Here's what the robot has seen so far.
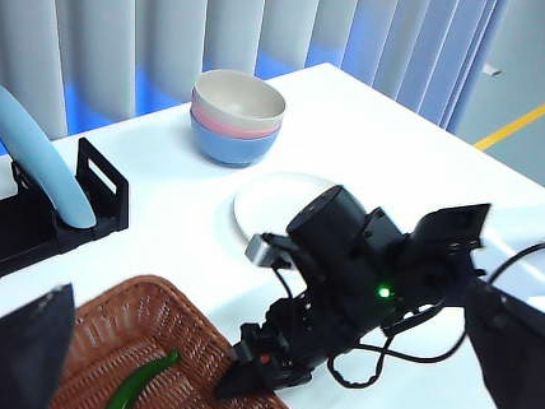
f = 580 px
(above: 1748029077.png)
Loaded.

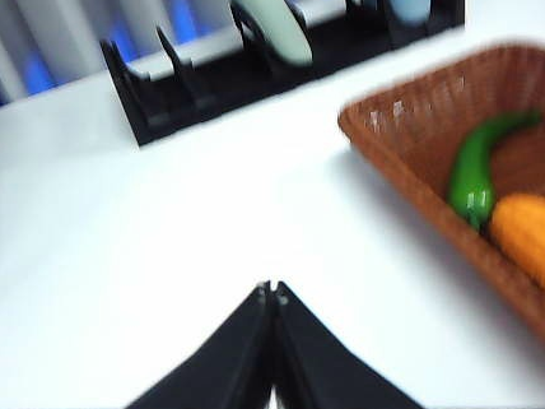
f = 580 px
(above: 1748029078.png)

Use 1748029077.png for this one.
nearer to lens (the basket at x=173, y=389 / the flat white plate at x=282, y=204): basket
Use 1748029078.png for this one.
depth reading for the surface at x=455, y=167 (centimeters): 43.8
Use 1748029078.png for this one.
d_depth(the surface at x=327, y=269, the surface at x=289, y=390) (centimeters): 33.5
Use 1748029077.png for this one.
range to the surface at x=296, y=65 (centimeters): 122.5
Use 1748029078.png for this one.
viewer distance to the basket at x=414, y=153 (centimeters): 50.2
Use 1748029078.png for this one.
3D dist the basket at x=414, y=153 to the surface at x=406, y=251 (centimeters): 10.8
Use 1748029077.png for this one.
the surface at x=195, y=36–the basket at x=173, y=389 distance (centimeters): 61.0
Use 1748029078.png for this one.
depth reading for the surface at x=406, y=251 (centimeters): 43.3
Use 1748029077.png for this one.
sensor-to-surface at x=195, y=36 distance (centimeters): 97.6
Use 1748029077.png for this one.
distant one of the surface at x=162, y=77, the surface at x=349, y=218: surface at x=162, y=77
